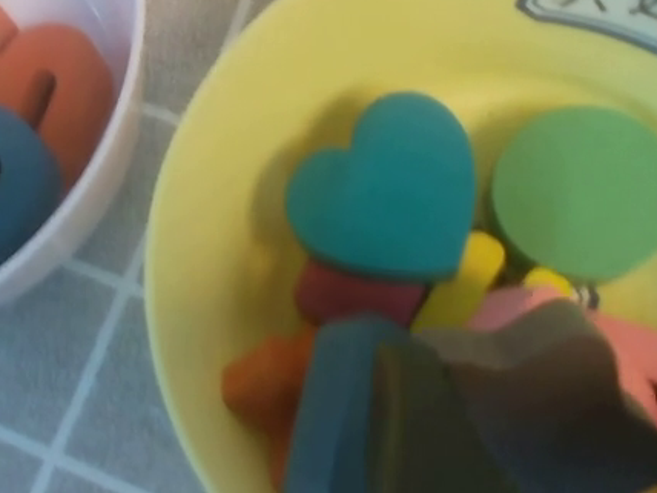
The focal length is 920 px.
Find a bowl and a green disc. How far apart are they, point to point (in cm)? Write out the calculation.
Bowl: pixel (214, 209), depth ≈ 17.3 cm
Green disc: pixel (585, 191), depth ≈ 17.5 cm
Offset across the image ≈ 7.0 cm
Depth offset = 17.5 − 17.3 = 0.2 cm
Total distance = √(offset across the image² + depth offset²) = √(7.0² + 0.2²) = 7.0 cm
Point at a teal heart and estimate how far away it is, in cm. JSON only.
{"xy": [392, 185], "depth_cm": 17.1}
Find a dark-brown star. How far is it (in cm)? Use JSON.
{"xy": [544, 415], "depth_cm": 12.0}
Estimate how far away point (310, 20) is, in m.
0.166
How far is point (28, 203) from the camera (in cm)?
18.4
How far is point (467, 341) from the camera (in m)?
0.125
